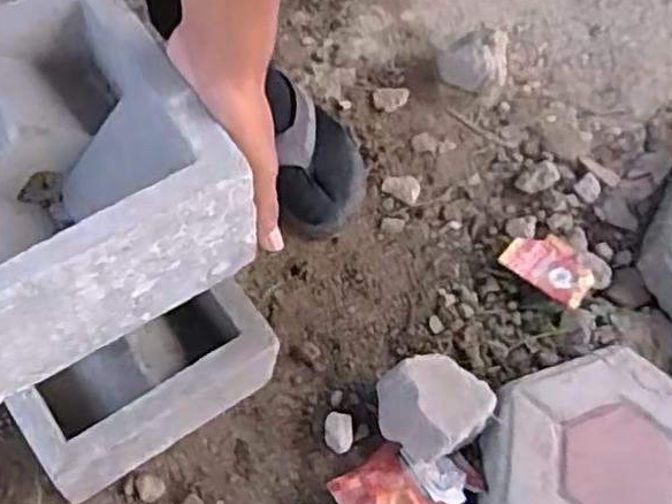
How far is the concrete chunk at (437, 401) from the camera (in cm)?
65.1
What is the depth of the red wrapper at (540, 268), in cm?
73.0
